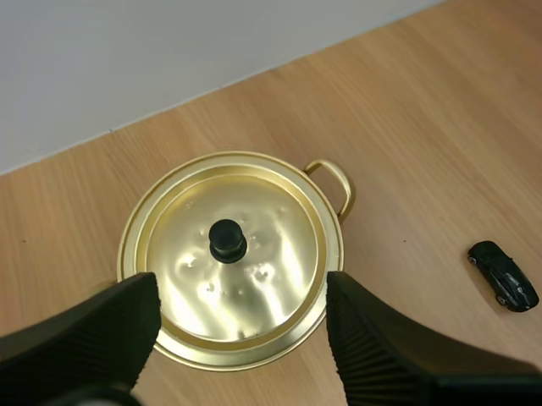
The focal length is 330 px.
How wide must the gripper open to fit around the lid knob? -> 2.3 centimeters
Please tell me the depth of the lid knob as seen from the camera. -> 22.2 centimeters
